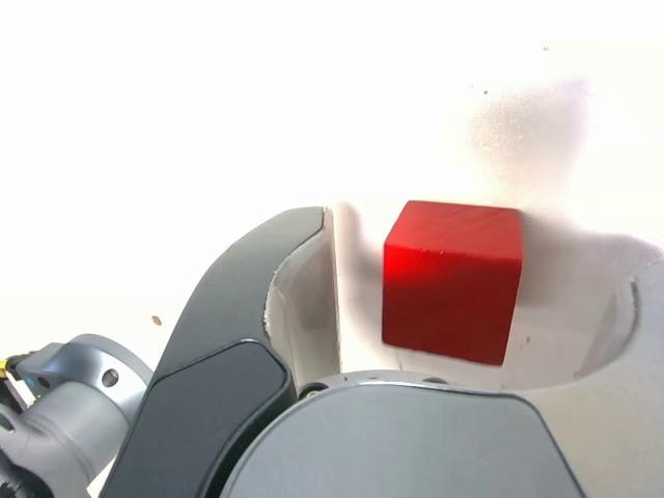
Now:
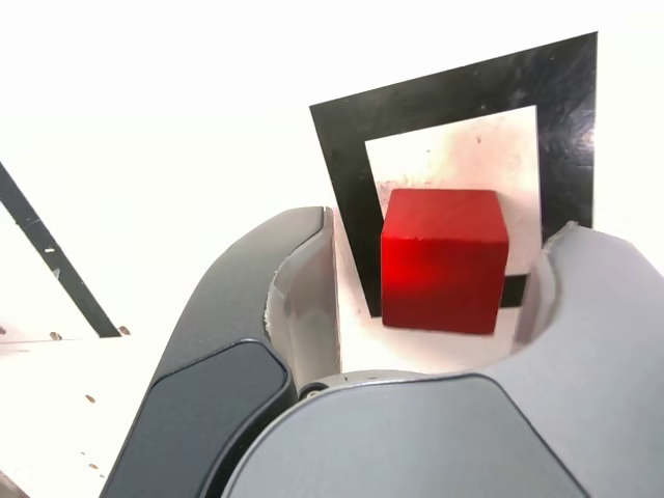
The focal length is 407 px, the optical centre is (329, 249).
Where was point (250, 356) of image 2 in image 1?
on the gripper
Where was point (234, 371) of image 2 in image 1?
on the gripper
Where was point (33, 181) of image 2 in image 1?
hidden
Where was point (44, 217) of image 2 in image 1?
hidden
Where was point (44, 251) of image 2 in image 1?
hidden
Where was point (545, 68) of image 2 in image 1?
out of view
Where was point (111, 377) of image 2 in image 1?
out of view
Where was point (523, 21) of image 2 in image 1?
out of view
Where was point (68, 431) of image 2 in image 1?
out of view
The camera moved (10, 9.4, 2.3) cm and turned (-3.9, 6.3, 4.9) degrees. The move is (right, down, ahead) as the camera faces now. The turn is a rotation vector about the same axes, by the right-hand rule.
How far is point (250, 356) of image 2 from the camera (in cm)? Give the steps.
Same point in image 1: it moves with the camera, so can't triangulate
Depth ≈ 7.1 cm
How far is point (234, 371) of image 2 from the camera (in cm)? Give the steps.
Same point in image 1: it moves with the camera, so can't triangulate
Depth ≈ 6.9 cm
